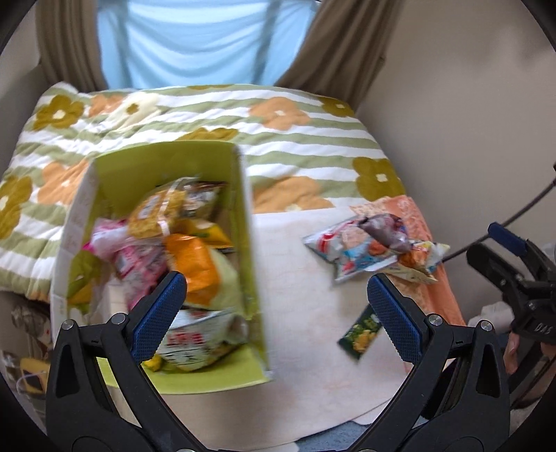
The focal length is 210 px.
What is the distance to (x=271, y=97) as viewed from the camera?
96.6cm

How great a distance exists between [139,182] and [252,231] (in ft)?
0.730

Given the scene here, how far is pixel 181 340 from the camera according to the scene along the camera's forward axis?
0.169 m

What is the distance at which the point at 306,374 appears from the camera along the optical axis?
0.819 ft

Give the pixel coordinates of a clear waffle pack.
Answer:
(163, 209)

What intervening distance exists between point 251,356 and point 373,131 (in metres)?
1.304

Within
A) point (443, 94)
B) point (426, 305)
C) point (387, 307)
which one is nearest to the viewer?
point (387, 307)

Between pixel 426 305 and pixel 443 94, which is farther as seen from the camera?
pixel 443 94

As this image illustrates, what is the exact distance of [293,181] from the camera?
702 millimetres

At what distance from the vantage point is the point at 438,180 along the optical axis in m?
0.760

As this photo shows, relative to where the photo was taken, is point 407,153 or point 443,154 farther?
point 407,153

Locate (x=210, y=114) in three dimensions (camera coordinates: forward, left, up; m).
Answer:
(0.823, 0.294, 0.422)

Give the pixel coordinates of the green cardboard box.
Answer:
[243, 223]

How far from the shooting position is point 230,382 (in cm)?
14.2

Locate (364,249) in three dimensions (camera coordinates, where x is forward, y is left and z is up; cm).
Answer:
(30.7, -13.1, -5.6)

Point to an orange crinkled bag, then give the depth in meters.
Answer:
(195,268), 0.203 meters

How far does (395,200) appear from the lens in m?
0.496

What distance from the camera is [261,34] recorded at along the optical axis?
965mm

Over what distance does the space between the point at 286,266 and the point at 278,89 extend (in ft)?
3.362

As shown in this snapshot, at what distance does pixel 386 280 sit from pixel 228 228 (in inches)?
11.37
